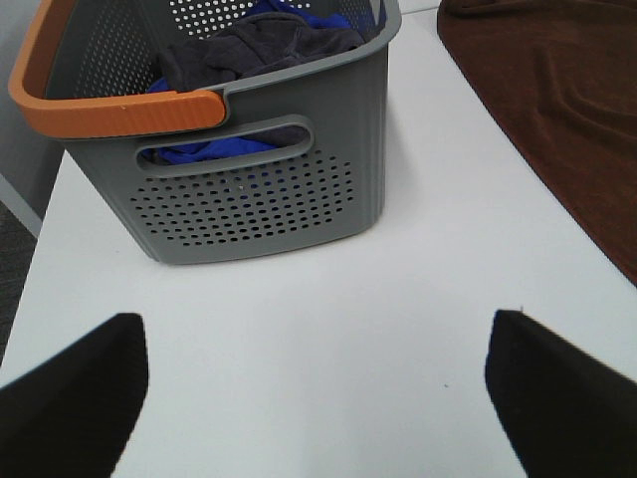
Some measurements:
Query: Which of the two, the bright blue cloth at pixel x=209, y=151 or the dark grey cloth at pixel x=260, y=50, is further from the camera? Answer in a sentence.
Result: Of the bright blue cloth at pixel x=209, y=151 and the dark grey cloth at pixel x=260, y=50, the more remote from the camera is the dark grey cloth.
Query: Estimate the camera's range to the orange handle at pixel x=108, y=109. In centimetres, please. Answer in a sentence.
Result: Relative to the camera, the orange handle at pixel x=108, y=109 sits at a depth of 29.2 centimetres.
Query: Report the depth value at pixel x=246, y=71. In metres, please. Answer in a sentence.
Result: The camera is separated from pixel x=246, y=71 by 0.466 metres.
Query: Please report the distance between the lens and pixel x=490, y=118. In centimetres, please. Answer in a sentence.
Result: The camera is separated from pixel x=490, y=118 by 53.1 centimetres.
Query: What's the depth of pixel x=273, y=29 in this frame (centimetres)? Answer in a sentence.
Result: Pixel x=273, y=29 sits 56.4 centimetres from the camera.
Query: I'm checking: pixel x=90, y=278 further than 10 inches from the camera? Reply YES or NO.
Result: YES
